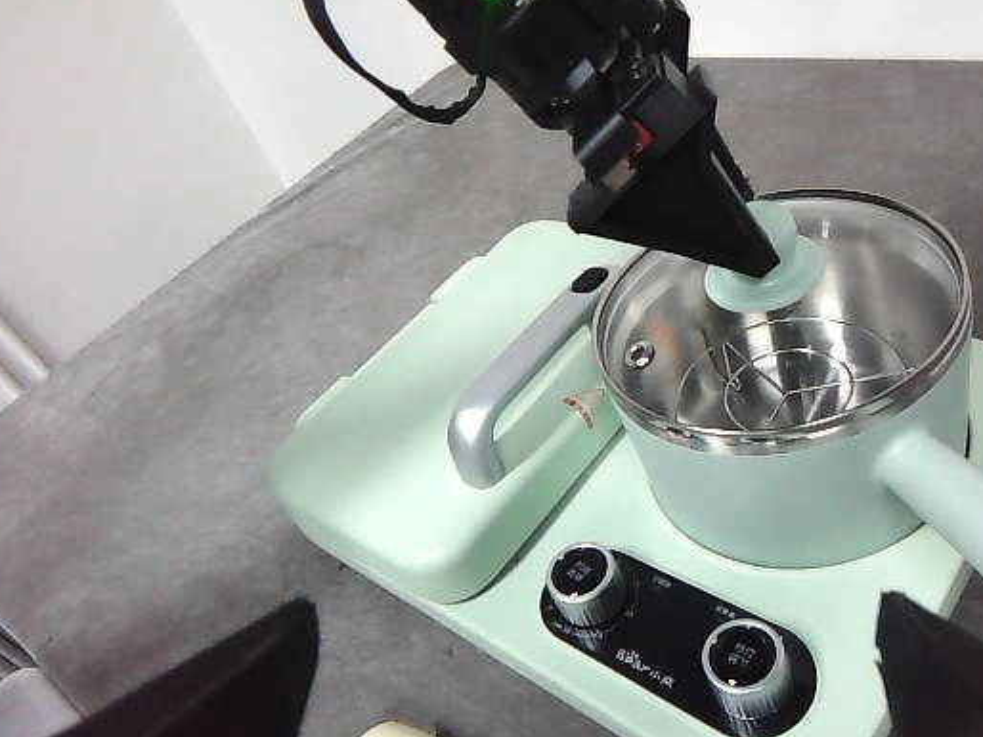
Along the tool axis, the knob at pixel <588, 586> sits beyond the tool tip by 22 cm.
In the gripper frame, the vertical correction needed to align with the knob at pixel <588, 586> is 14 cm down.
